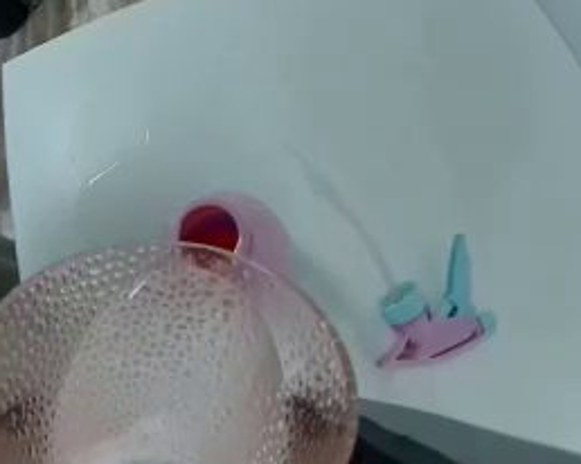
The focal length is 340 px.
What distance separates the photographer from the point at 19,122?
264 mm

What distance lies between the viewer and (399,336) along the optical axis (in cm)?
25.6

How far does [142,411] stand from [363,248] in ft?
0.74

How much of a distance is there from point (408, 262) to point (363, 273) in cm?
3.7

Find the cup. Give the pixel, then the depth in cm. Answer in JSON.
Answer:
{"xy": [127, 379], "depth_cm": 6.4}

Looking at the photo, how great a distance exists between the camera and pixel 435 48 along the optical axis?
31.7 cm

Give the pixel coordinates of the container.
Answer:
(215, 230)

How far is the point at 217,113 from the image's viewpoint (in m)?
0.28

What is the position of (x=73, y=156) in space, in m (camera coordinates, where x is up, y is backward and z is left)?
(0.071, -0.263, 0.193)

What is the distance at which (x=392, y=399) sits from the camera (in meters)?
0.25

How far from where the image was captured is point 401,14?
0.32 meters

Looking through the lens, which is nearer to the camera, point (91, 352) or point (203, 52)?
point (91, 352)

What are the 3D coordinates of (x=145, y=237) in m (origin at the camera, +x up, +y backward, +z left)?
(-0.005, -0.256, 0.114)

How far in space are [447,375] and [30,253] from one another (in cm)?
35.9

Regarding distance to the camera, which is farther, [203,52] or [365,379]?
[203,52]

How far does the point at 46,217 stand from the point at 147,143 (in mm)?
116

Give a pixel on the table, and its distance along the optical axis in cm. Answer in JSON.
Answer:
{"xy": [440, 86], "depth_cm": 30.8}

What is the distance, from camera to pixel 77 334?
6.0 centimetres

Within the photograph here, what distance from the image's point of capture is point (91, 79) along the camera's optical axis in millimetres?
279
